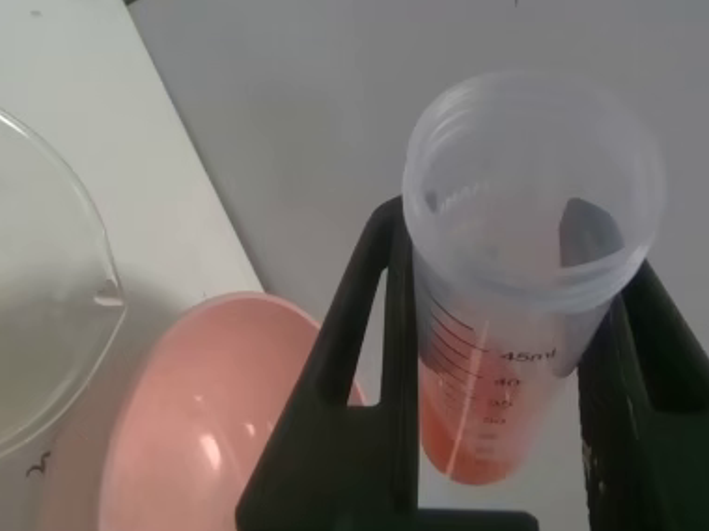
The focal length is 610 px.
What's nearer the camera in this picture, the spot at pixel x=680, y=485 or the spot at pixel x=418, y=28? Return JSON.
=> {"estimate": "spot at pixel x=680, y=485"}
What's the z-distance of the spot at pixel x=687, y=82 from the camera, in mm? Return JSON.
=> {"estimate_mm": 243}
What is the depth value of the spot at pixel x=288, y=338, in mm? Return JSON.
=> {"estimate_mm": 281}
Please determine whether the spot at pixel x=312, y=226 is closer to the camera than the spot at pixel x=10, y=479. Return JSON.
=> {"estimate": false}
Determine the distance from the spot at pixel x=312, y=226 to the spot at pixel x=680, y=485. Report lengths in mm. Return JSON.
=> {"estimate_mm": 291}
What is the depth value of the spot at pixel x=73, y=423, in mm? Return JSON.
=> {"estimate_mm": 219}
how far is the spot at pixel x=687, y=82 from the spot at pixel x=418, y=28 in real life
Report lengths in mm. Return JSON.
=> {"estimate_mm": 124}
